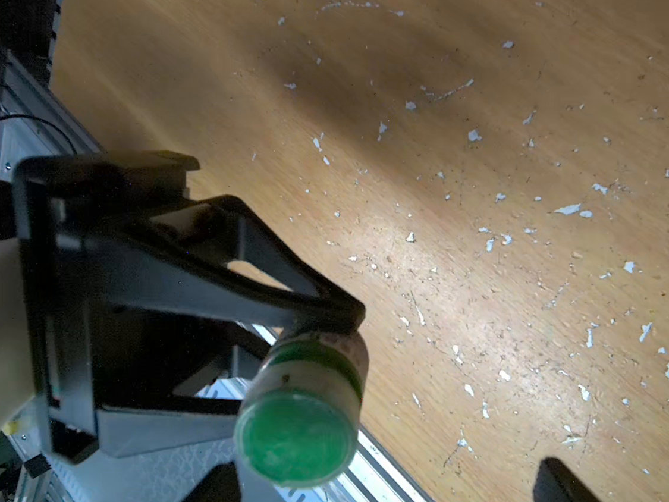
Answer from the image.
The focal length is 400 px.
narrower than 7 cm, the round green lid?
yes
